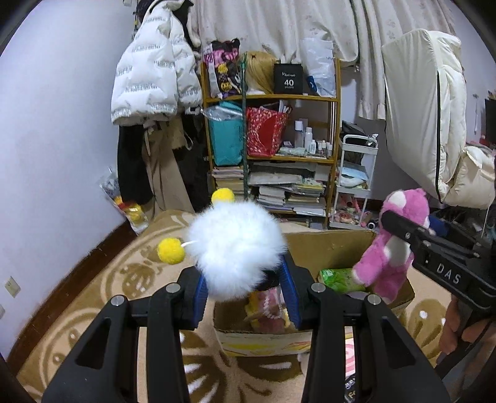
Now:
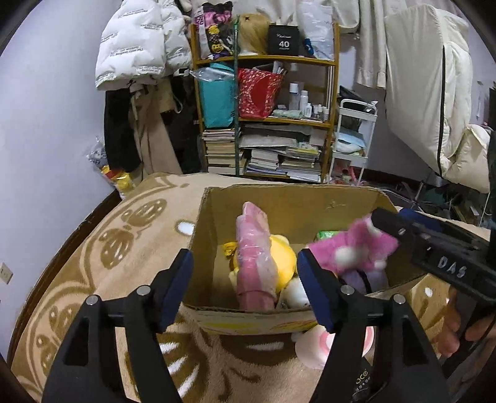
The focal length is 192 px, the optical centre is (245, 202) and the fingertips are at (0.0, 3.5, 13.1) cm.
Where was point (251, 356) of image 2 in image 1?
[263, 374]
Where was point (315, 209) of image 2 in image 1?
[317, 251]
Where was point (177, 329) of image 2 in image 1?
[199, 353]
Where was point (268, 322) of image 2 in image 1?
[279, 343]
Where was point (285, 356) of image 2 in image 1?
[292, 373]
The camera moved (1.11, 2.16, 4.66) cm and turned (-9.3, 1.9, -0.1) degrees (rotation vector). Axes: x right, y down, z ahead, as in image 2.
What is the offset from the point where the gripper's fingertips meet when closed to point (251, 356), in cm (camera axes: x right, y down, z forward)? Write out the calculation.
In image 1: (263, 374)
Lens distortion: too large to triangulate
Estimated depth ≈ 16.7 cm
Right of the camera ≈ 0.7 cm
Down from the camera ≈ 17.8 cm
From the fingertips = (right, down, depth) - fingertips = (0.7, 17.8, 16.7) - (0.0, 3.5, 13.1) = (0.7, 14.3, 3.6) cm
Between the fingers? no
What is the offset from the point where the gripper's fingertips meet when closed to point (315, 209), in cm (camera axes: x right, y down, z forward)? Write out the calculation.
In image 1: (317, 251)
Lens distortion: too large to triangulate
Estimated depth ≈ 24.5 cm
Right of the camera ≈ 9.4 cm
Down from the camera ≈ 1.0 cm
From the fingertips = (right, down, depth) - fingertips = (9.4, 1.0, 24.5) - (0.0, 3.5, 13.1) = (9.4, -2.5, 11.4) cm
Between the fingers? no
